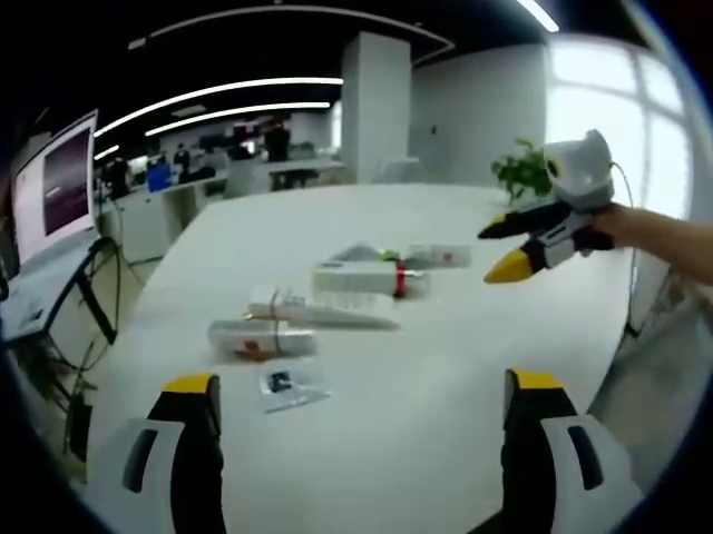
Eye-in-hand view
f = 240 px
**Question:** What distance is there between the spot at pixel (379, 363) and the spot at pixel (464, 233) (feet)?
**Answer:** About 1.6 feet, straight-line.

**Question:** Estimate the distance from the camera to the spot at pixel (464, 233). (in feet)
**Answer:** 2.0 feet, roughly.

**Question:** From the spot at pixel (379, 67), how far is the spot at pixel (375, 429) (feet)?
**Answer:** roughly 10.8 feet

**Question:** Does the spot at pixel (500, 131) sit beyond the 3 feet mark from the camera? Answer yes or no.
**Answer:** yes

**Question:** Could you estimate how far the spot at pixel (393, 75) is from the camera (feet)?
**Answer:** Approximately 7.5 feet.

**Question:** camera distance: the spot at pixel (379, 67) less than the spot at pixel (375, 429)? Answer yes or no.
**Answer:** no

